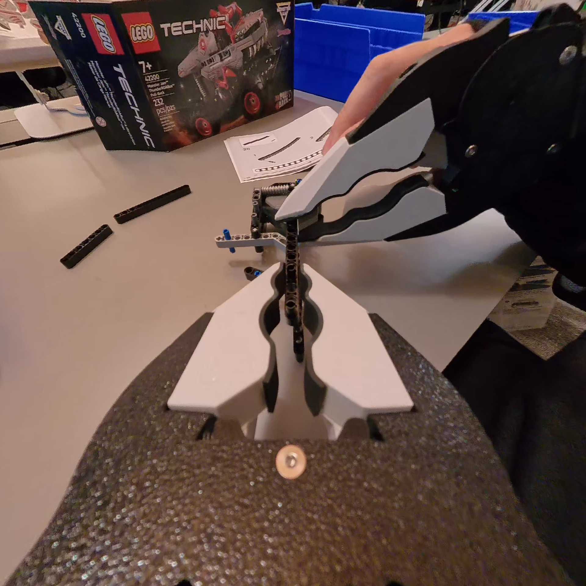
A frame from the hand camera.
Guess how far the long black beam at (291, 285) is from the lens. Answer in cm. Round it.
Depth: 14 centimeters.
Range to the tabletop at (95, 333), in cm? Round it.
19 centimeters, roughly.
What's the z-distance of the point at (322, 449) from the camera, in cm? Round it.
About 5 centimeters from the camera.
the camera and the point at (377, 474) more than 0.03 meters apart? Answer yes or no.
Yes.
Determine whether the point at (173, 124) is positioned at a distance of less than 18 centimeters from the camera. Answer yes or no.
No.
